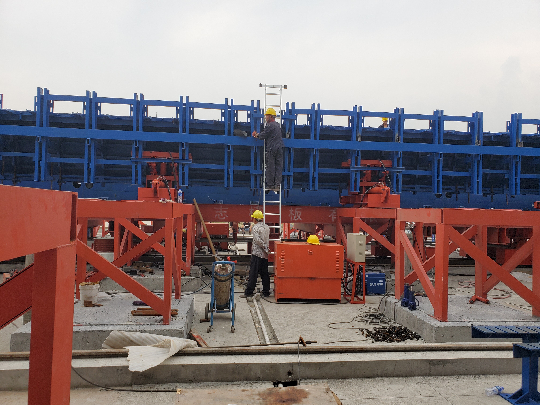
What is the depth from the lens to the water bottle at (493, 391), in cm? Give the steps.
Edge pixels: (485, 393), (503, 388)
Actual span across the line of sight: about 17.6 cm
Span in the image = sqrt((503 - 485)^2 + (393 - 388)^2) = 19 px
Focal length: about 410 px
Distance from the camera = focal length * actual span / span in the image = 410 * 17.6 / 19 = 379.8 cm
